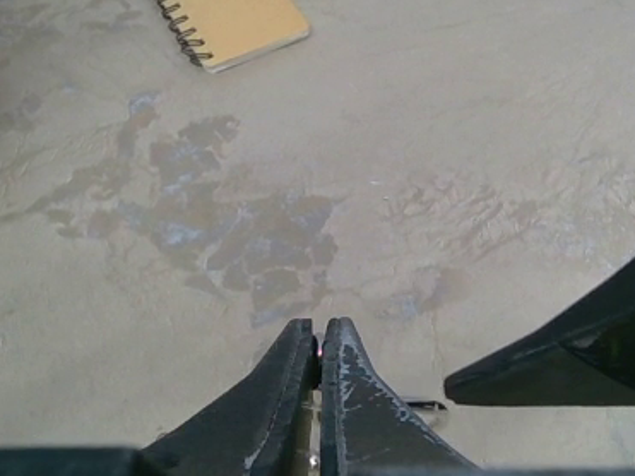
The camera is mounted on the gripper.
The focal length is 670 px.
[request] Who's closer to the camera, pixel (4, 327) or pixel (430, 5)? Return JSON.
[reply] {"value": "pixel (4, 327)"}
[request] the depth at pixel (319, 309), in inches? Return JSON.
[reply] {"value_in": 14.5}
[request] closest to cam between pixel (319, 9) and pixel (384, 463)? Return JSON.
[reply] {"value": "pixel (384, 463)"}
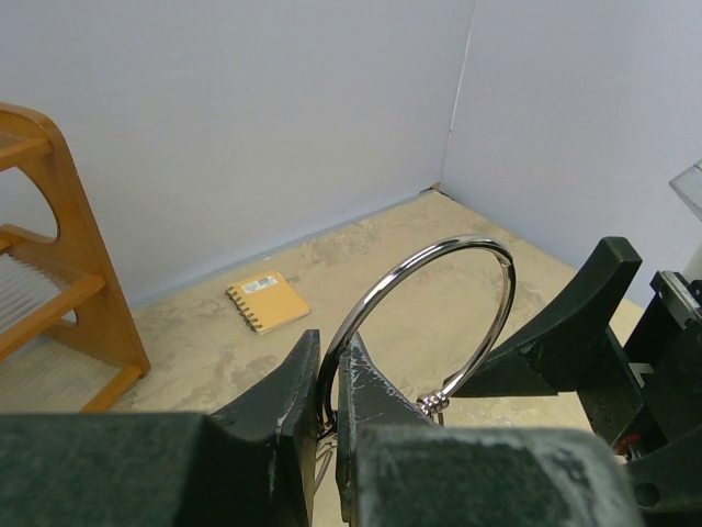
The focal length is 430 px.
[request] Who's closer to the camera, pixel (206, 181) or pixel (522, 103)? Return JSON.
[reply] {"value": "pixel (206, 181)"}
[request] the depth at pixel (257, 423), in inches? Return JSON.
[reply] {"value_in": 2.8}
[request] closest to cam between pixel (314, 131) and pixel (528, 172)? Return JSON.
[reply] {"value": "pixel (314, 131)"}
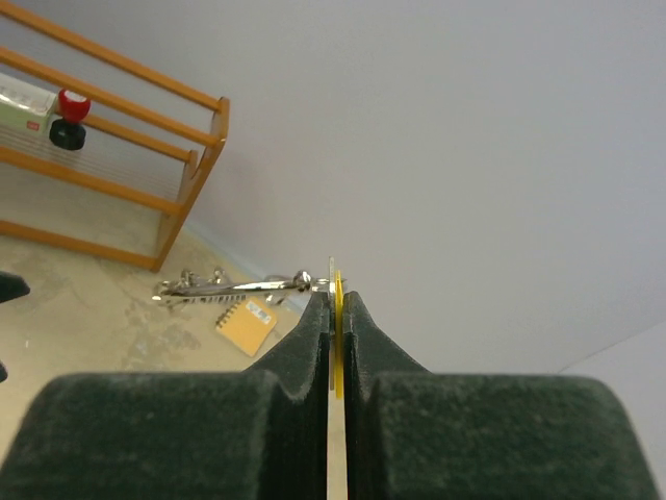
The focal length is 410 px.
[request] Who's closer to the camera, pixel (199, 57) or pixel (491, 355)? Return JSON.
[reply] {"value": "pixel (199, 57)"}
[request] the depth at pixel (238, 317), in inches? Return JSON.
[reply] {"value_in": 28.5}
